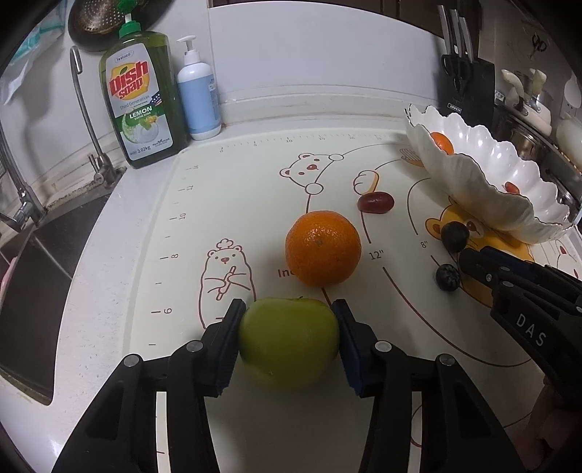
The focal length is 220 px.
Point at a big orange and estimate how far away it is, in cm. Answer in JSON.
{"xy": [323, 248], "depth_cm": 12.5}
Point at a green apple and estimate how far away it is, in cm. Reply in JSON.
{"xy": [287, 342], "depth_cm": 8.2}
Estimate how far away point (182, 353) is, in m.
0.069
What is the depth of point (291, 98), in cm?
35.7
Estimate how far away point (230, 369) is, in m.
0.078
